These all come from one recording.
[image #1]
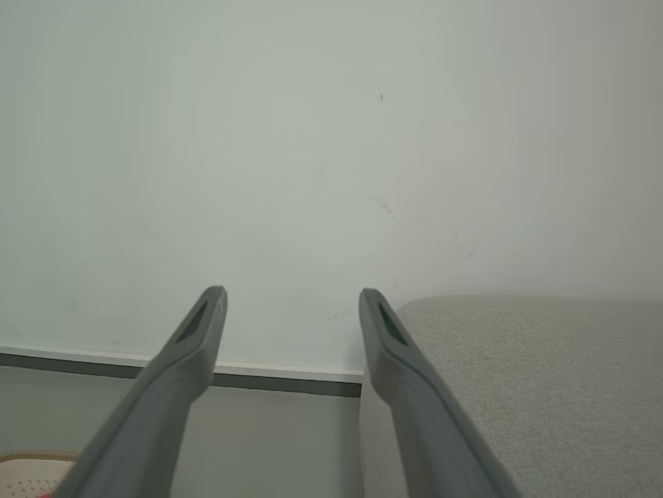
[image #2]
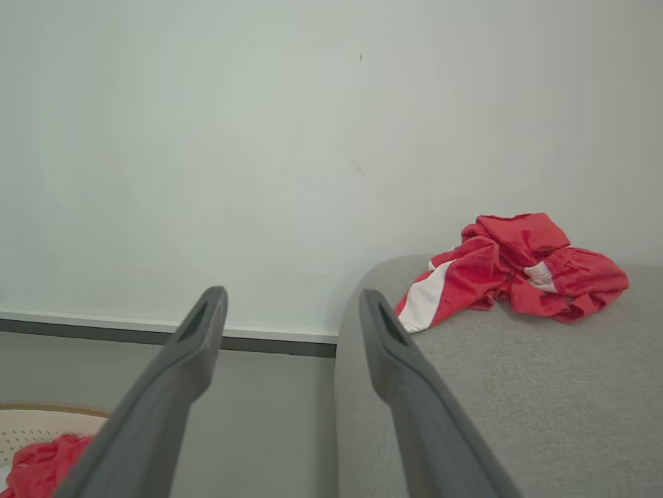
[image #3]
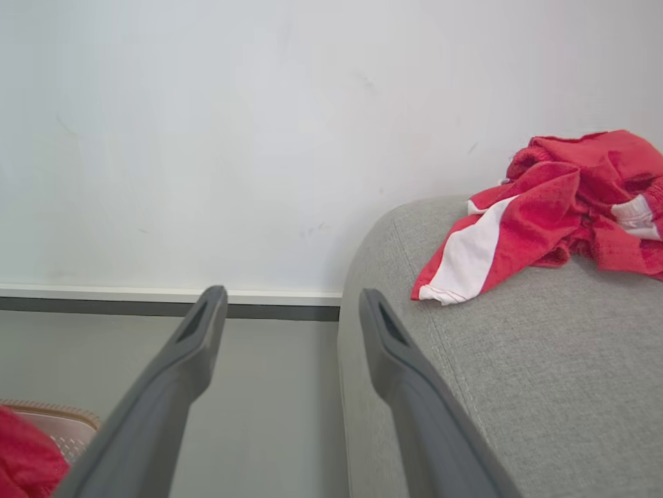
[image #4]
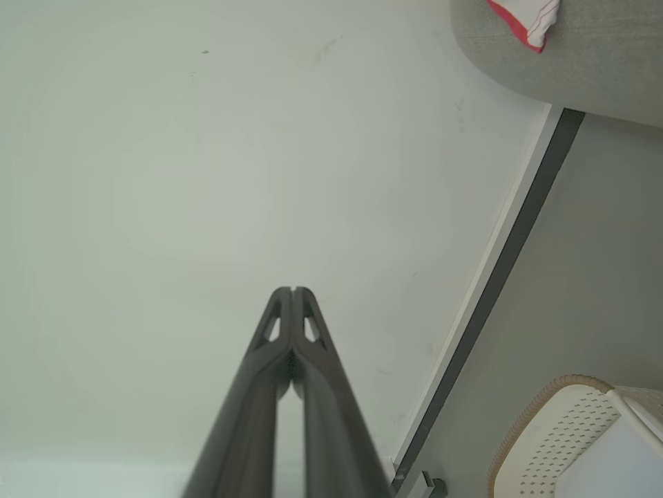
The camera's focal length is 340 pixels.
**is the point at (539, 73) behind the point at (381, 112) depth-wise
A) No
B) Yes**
A

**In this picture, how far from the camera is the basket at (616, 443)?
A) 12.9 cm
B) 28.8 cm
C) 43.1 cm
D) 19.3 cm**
C

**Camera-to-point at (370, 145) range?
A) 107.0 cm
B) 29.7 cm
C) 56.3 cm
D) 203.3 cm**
C

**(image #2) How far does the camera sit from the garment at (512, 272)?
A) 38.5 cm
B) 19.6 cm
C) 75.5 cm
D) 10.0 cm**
A

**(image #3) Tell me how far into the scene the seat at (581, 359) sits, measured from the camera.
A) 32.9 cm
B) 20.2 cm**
B

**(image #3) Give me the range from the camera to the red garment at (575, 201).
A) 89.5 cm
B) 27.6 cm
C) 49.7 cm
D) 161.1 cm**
B

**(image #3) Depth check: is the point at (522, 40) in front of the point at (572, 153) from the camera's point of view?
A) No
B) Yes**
A

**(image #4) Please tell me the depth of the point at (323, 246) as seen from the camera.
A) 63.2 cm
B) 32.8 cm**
A

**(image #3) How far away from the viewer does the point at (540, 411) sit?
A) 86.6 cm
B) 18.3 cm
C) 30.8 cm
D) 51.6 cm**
B

